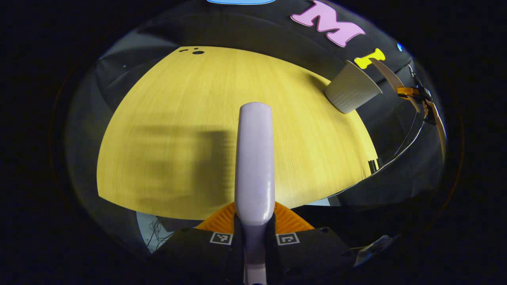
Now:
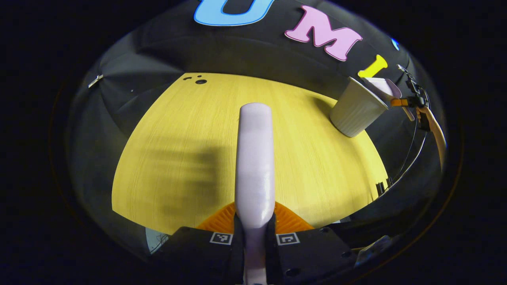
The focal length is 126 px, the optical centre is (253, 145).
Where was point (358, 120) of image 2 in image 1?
[352, 99]
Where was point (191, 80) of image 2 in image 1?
[187, 51]
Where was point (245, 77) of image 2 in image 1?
[243, 51]
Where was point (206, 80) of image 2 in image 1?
[203, 52]
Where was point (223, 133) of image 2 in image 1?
[226, 98]
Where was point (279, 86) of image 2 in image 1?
[276, 62]
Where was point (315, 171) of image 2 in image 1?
[317, 140]
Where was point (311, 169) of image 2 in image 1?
[313, 137]
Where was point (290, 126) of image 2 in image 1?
[290, 97]
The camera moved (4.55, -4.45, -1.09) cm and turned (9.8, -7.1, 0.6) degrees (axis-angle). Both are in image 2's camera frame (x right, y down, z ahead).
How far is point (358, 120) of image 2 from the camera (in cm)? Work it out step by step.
Same point in image 1: (352, 99)
Lens distortion: too large to triangulate
Depth by eye ≈ 33.8 cm
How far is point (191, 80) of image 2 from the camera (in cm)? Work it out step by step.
Same point in image 1: (187, 51)
Lens distortion: too large to triangulate
Depth by eye ≈ 45.2 cm
